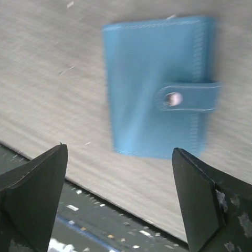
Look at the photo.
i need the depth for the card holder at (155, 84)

0.166 m.

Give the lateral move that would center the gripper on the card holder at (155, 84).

0.028 m right.

